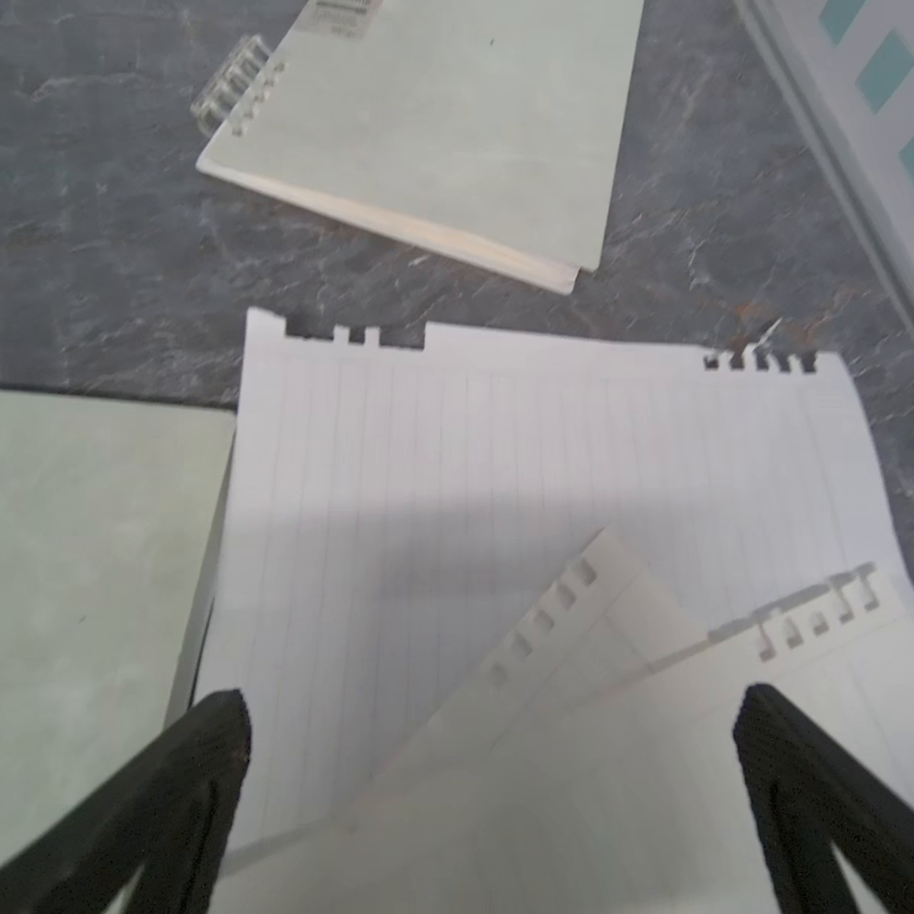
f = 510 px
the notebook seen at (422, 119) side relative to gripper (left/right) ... left
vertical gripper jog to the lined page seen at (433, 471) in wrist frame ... up 1 centimeter
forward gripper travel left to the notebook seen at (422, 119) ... 18 centimeters
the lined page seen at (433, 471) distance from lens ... 16 centimeters
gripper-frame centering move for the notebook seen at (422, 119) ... left 3 centimeters, up 10 centimeters
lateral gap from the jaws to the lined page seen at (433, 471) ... left 2 centimeters
